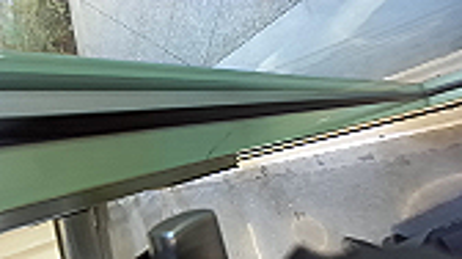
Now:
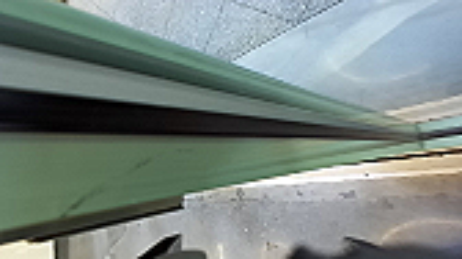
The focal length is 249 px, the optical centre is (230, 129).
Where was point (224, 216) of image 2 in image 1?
[251, 193]
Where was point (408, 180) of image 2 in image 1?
[421, 136]
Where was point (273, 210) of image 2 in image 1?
[297, 182]
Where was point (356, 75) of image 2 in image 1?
[362, 43]
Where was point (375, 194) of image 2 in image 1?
[391, 153]
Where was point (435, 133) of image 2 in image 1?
[437, 89]
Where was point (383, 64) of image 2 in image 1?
[387, 29]
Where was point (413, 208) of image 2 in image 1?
[429, 161]
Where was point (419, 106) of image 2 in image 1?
[426, 64]
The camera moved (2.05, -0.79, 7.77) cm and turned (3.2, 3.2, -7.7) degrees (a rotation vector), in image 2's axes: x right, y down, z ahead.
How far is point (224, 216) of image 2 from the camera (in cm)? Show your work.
In image 1: (251, 193)
Lens distortion: small
Without the rotation = (251, 193) rotated by (-3.2, -3.2, 7.7) degrees = (227, 209)
Parallax in y = 209 - 216 = -7 px, too small to triangulate
Estimated depth ≈ 133.2 cm
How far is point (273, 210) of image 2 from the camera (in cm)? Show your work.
In image 1: (297, 182)
Lens distortion: small
Without the rotation = (297, 182) rotated by (-3.2, -3.2, 7.7) degrees = (275, 204)
Parallax in y = 204 - 210 = -6 px, too small to triangulate
Estimated depth ≈ 112.3 cm
